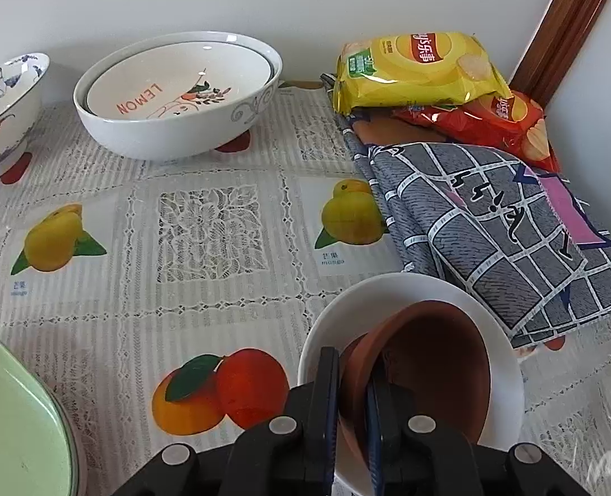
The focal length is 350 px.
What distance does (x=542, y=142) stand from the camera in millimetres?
313

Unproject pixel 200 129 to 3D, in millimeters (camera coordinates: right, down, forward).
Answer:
(-80, -88, 239)

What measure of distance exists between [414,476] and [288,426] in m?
0.031

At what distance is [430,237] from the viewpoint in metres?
0.224

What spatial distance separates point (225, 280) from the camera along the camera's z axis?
22.8 cm

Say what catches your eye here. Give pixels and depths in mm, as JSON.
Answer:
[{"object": "brown clay bowl", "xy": [425, 368], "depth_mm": 124}, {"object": "large white bowl", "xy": [180, 105], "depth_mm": 319}]

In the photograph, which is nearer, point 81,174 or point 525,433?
point 525,433

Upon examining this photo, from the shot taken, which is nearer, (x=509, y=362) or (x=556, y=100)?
(x=509, y=362)

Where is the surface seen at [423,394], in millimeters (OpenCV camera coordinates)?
(45, 58, 121)

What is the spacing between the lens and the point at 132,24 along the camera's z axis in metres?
0.307

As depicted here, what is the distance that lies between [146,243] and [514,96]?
0.429 meters

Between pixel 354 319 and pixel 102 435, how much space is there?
6.48 inches

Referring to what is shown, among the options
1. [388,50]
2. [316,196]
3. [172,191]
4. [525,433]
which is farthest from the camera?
[388,50]

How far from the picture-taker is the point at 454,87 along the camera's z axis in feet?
0.976

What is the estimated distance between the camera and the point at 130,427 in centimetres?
16.3

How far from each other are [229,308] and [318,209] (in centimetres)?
10.8

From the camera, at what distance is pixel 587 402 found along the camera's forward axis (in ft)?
0.657

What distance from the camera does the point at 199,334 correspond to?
20.4 centimetres
